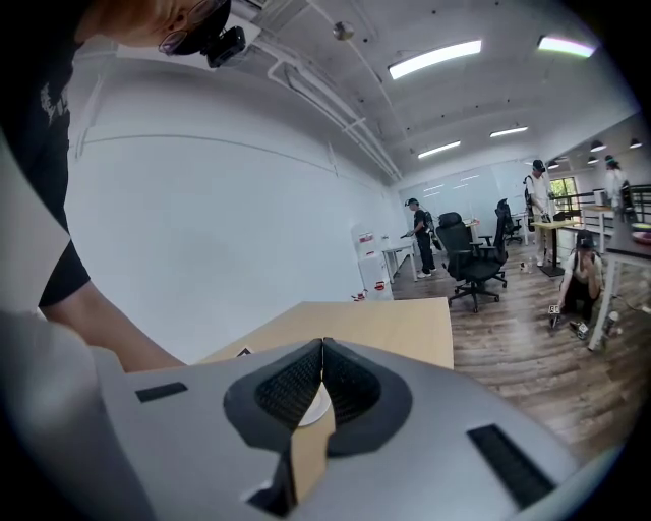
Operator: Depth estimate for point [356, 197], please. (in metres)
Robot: 2.354 m
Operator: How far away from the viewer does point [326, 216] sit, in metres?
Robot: 1.633 m
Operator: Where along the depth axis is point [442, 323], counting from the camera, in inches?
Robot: 18.0 in
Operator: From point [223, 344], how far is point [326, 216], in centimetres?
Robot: 145.5 cm
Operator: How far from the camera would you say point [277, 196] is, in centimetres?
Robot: 115.4 cm
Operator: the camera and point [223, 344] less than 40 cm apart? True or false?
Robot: false
